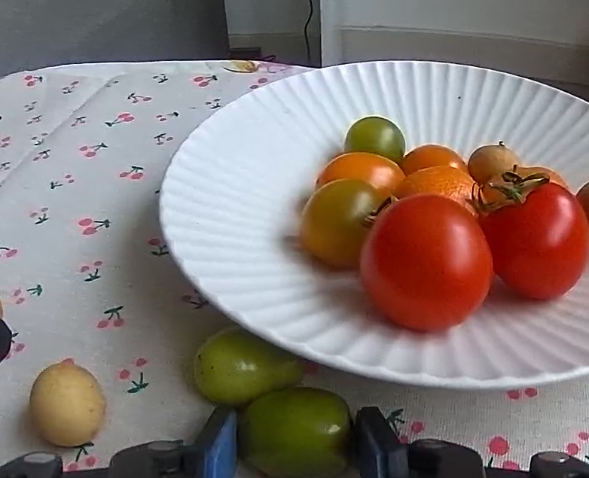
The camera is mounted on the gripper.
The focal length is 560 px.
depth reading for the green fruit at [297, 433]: 130 mm
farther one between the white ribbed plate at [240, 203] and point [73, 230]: Point [73, 230]
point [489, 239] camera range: 172 mm
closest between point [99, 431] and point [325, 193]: Point [99, 431]
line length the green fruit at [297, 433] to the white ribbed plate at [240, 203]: 108 mm
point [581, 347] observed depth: 139 mm
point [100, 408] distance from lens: 159 mm
